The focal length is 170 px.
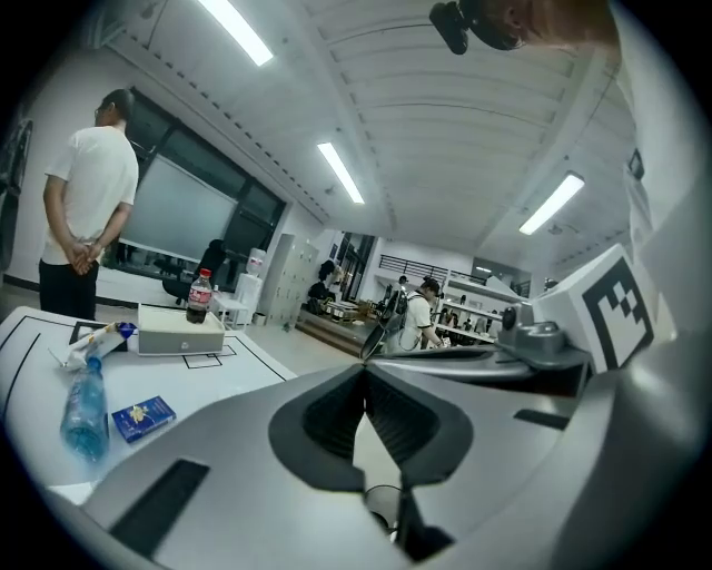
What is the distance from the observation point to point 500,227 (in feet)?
6.939

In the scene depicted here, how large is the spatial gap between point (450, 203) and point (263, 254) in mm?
3214

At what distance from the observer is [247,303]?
95.30 inches

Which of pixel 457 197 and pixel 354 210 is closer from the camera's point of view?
pixel 457 197

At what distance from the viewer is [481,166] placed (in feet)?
4.816

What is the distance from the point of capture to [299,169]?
8.568 feet

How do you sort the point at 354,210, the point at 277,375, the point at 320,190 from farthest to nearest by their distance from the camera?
the point at 354,210, the point at 320,190, the point at 277,375

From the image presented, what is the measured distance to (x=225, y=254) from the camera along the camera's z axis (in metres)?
1.815

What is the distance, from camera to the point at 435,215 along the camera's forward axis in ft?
9.321

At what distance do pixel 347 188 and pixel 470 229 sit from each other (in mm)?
2405

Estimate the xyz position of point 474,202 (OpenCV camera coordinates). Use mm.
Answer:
(1701, -1239, 2094)

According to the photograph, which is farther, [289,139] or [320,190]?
[320,190]

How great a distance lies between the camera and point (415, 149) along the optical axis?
1628 mm

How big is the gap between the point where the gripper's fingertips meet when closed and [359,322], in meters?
5.197

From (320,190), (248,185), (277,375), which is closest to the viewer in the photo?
(277,375)

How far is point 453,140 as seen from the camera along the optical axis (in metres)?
1.314

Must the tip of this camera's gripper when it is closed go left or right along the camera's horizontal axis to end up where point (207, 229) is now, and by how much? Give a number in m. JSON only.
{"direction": "left", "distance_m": 2.549}

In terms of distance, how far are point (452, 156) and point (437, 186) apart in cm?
59.4

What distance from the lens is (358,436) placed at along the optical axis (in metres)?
1.059

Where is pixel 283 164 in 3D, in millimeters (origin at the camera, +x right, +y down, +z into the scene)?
(-1407, -2187, 2510)

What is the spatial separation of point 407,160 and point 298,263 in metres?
2.701

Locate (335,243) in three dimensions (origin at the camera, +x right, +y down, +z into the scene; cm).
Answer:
(-77.2, -126.3, 500.4)

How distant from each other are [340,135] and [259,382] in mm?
2504

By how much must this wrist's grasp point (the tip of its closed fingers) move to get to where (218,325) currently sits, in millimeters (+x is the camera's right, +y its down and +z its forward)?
(-442, 72, 307)

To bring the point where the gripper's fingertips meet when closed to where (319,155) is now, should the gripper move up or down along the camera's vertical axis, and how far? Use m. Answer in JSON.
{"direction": "up", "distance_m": 2.019}

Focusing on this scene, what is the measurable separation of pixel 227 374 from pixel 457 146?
243.5 centimetres

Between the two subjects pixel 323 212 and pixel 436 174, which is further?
pixel 323 212
